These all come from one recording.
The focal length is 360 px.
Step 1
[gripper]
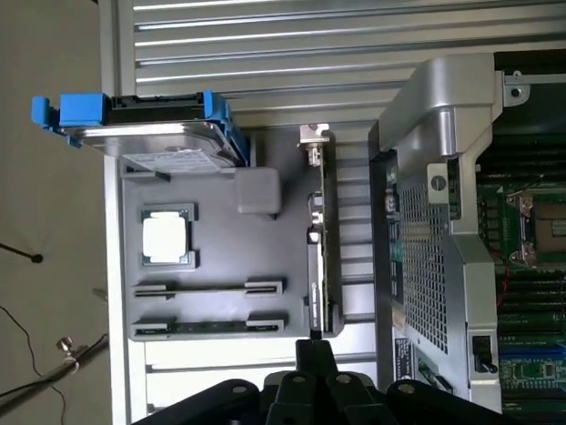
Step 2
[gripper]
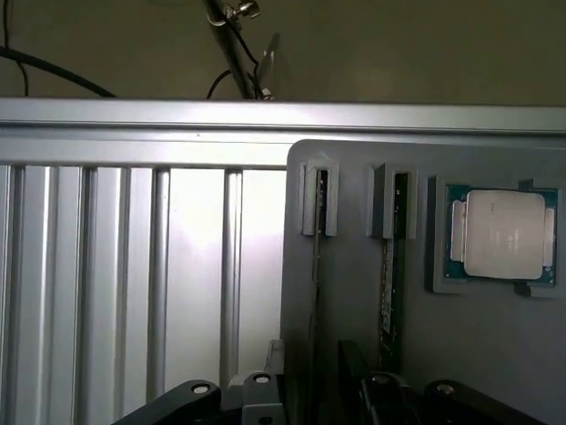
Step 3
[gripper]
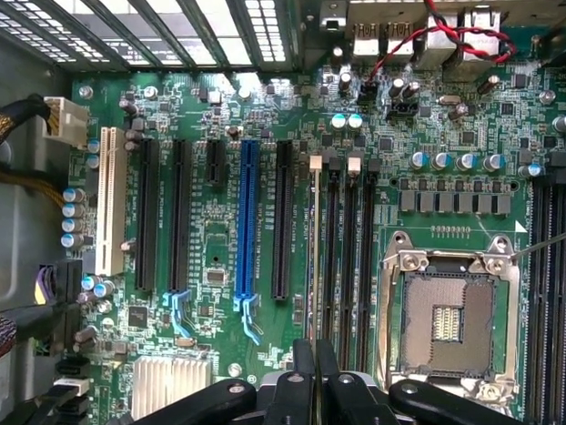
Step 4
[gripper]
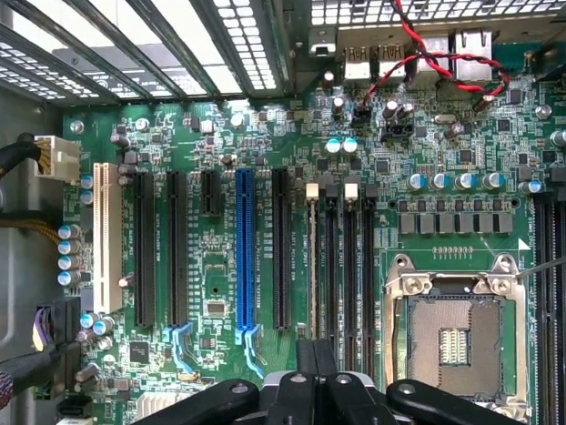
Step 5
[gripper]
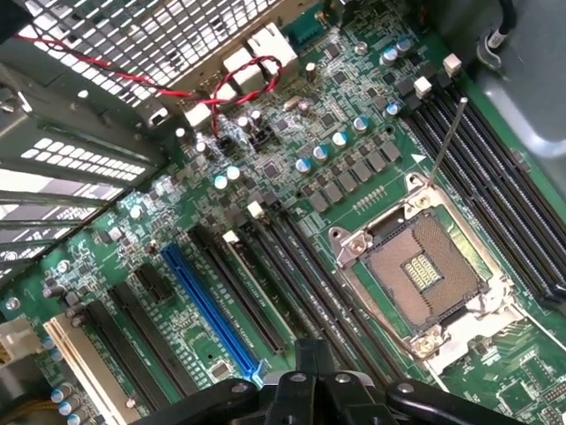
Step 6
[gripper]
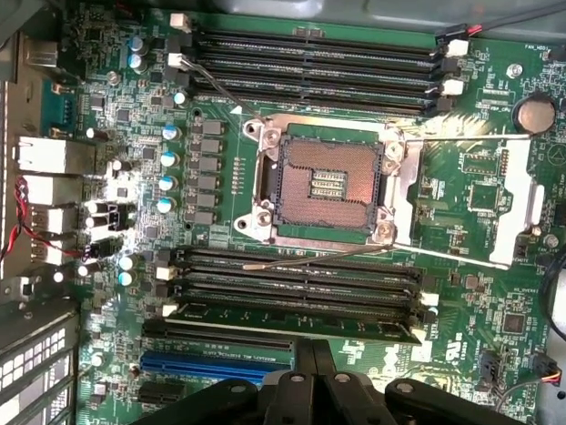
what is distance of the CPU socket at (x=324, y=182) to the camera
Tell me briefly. 20.9 centimetres.
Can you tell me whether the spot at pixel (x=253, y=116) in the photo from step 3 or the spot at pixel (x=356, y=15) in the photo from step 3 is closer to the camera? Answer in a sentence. The spot at pixel (x=356, y=15) in the photo from step 3 is nearer.
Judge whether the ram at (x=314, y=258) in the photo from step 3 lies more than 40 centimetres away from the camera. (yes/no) no
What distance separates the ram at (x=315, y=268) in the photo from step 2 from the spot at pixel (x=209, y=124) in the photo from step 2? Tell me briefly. Roughly 9.7 centimetres.
